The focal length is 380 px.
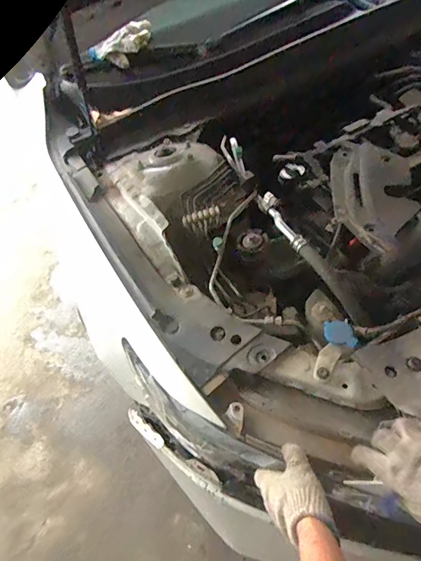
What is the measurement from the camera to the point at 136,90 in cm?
107.1

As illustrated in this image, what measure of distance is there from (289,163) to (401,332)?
1.463 ft

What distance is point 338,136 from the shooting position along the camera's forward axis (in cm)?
89.2

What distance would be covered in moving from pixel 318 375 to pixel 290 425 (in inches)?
3.32

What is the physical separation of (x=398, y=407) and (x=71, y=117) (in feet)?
3.272

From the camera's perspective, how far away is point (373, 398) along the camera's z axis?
0.557 metres

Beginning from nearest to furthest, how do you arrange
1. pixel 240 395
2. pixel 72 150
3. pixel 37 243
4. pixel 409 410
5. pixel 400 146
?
pixel 409 410 < pixel 240 395 < pixel 400 146 < pixel 72 150 < pixel 37 243

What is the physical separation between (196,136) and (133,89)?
285 mm

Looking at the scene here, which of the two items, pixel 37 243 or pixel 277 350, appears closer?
pixel 277 350

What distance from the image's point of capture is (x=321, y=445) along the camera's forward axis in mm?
552

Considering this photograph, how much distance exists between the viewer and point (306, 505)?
46.3cm

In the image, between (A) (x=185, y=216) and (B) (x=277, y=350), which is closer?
(B) (x=277, y=350)

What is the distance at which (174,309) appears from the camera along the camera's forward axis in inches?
26.53

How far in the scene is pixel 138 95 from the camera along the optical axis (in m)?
1.078

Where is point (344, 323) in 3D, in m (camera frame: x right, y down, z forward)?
(0.228, 0.073, 0.654)

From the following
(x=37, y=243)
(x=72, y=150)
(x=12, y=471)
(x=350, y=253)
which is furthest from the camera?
(x=37, y=243)

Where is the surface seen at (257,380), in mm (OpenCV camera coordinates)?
(73, 157, 605)

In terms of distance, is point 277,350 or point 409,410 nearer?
point 409,410

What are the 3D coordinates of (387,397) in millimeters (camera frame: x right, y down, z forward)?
(255, 169, 554)

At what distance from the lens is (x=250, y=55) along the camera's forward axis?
3.450 feet

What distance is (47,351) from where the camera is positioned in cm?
169.6

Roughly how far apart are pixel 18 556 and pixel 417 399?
1.303m

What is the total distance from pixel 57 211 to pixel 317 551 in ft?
6.690
